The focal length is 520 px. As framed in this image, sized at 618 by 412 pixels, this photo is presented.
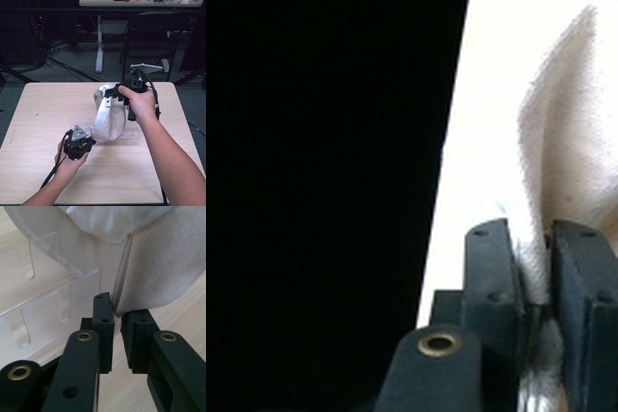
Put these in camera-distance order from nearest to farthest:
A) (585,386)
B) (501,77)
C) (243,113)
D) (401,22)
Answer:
(585,386)
(501,77)
(243,113)
(401,22)

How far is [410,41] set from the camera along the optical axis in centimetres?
129.2

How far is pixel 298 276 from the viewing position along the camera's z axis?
45.46 inches

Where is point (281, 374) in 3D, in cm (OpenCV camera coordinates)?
(-27.4, 36.1, 114.3)

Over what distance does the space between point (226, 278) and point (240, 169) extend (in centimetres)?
21.9

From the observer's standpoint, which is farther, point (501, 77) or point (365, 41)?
point (365, 41)

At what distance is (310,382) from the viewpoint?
3.863 feet

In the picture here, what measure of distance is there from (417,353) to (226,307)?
1.09 meters

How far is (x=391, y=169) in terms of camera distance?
4.155ft

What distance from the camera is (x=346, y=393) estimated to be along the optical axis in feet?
4.02

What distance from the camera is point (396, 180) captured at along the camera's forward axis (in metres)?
1.27

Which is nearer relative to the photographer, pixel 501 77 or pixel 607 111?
pixel 607 111

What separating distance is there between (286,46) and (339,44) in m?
0.12

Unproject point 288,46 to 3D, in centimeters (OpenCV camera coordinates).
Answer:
(-24.9, -32.8, 113.5)

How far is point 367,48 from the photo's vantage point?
1.23 m

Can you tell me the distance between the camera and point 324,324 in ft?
3.90

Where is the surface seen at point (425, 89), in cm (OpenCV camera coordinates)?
(3.7, -28.7, 131.1)

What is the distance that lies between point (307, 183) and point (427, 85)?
39.5 cm

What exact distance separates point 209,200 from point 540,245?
1.04 m

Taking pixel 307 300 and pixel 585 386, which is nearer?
pixel 585 386

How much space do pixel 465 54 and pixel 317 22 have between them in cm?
66.5

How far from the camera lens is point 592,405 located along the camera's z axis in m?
0.08

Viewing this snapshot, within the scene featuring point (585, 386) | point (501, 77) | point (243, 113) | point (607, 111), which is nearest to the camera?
point (585, 386)
